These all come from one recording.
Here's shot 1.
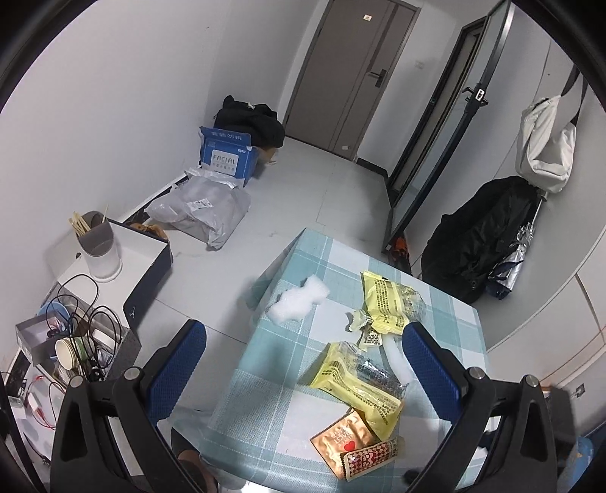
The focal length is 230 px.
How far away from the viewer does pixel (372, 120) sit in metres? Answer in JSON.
{"estimate_m": 1.939}
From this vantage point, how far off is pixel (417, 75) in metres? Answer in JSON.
{"estimate_m": 1.493}
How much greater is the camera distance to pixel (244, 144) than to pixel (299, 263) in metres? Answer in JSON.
{"estimate_m": 0.670}
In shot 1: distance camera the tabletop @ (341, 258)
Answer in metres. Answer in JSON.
{"estimate_m": 0.387}
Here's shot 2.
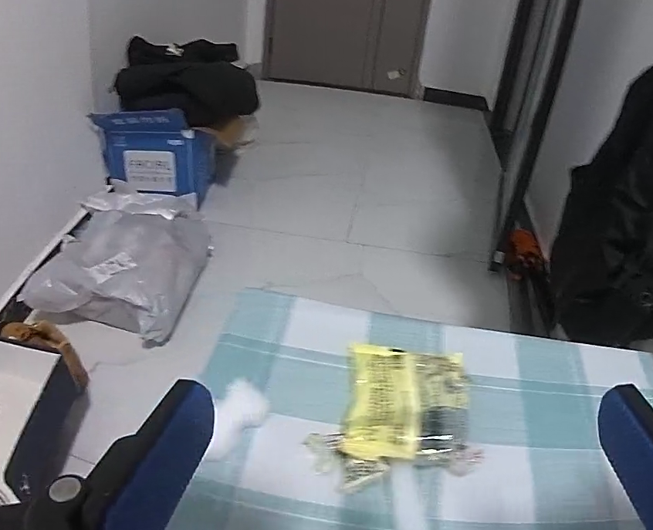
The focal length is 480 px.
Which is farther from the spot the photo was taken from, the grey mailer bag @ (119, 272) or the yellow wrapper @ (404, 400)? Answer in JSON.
{"estimate": "grey mailer bag"}
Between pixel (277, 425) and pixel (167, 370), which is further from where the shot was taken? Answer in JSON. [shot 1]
{"estimate": "pixel (277, 425)"}
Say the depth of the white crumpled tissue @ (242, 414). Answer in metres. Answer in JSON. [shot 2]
{"estimate_m": 0.336}
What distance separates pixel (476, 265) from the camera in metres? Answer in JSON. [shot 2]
{"estimate_m": 1.223}
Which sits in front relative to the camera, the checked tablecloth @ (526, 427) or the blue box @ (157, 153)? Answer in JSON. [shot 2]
{"estimate": "checked tablecloth"}
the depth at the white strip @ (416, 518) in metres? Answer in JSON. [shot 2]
{"estimate_m": 0.284}
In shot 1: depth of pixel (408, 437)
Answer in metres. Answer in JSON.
{"estimate_m": 0.201}
